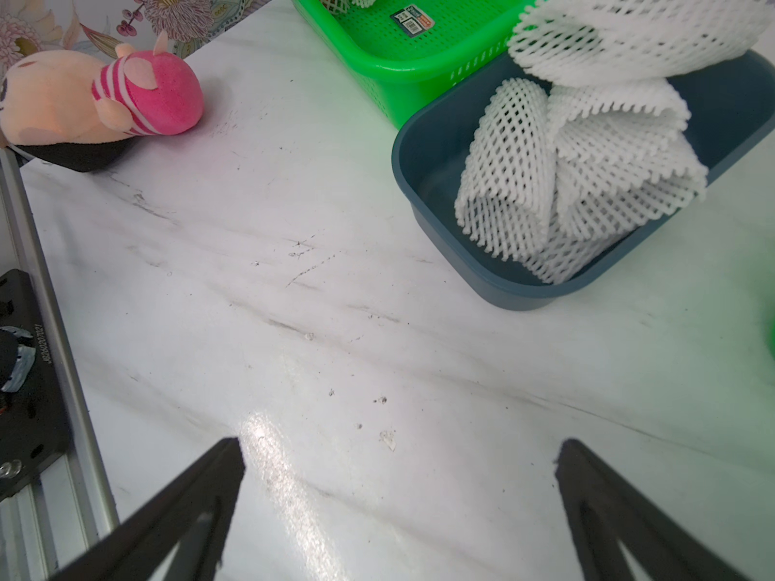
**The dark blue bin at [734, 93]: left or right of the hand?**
Right

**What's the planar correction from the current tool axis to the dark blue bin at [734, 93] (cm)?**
Right 23.5 centimetres, up 9.5 centimetres

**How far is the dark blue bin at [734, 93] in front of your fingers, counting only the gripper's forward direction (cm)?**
20.0 centimetres

